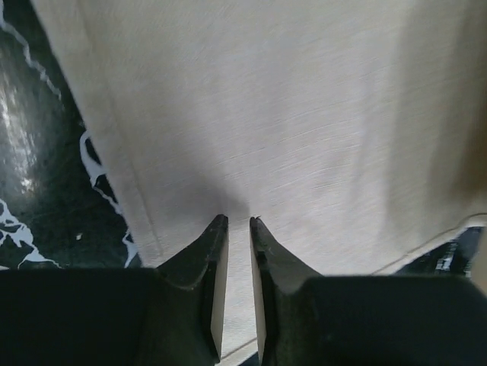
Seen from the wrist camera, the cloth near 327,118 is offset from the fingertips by 5 cm right.
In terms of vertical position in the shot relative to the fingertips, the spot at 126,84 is further up.
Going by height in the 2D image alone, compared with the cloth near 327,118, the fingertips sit lower.
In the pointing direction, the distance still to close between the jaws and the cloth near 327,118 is 5 cm.
